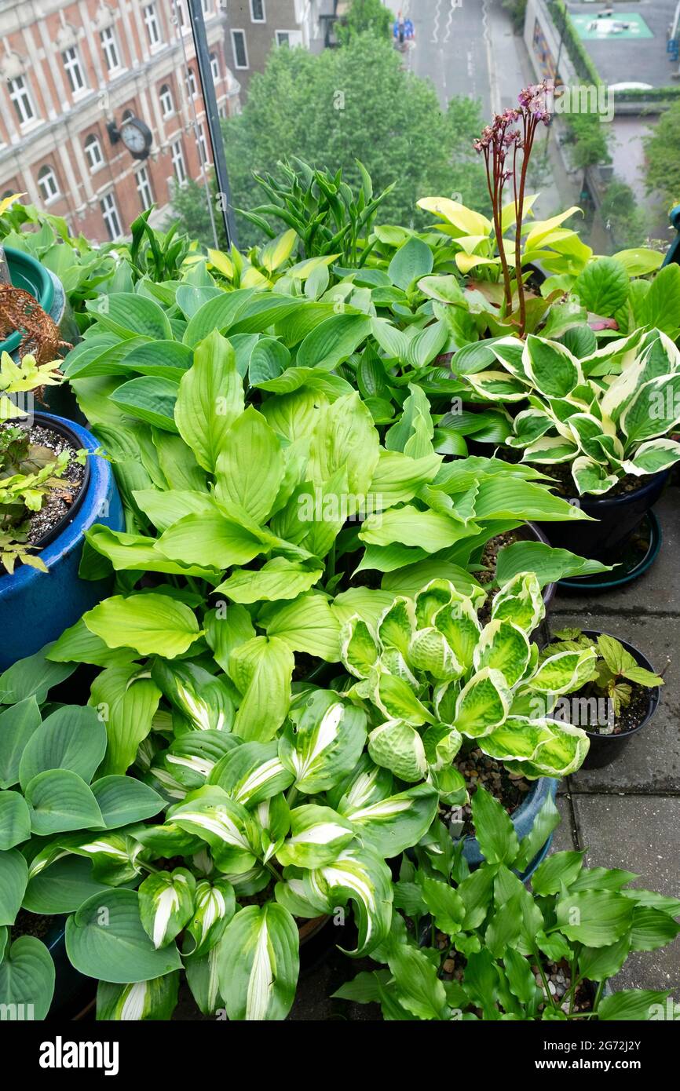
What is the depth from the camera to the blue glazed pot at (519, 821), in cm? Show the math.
Edge pixels: (464, 858), (558, 783)
True span parallel to the image plane ≈ 21.5 cm
Apparent span = √((558 − 464)² + (858 − 783)²) = 120 px
Focal length ≈ 710 px
Distance = focal length × true span ÷ apparent span = 710 × 21.5 ÷ 120 = 127.2 cm
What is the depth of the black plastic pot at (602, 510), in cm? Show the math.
Edge pixels: (553, 547), (669, 471)
True span parallel to the image plane ≈ 35.9 cm
Apparent span = √((669 − 553)² + (547 − 471)²) = 139 px
Distance = focal length × true span ÷ apparent span = 710 × 35.9 ÷ 139 = 183.4 cm
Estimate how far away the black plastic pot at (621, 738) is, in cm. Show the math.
Edge pixels: (597, 632), (595, 769)
True span parallel to the image plane ≈ 31.4 cm
Apparent span = √((597 − 595)² + (769 − 632)²) = 137 px
Distance = focal length × true span ÷ apparent span = 710 × 31.4 ÷ 137 = 162.7 cm
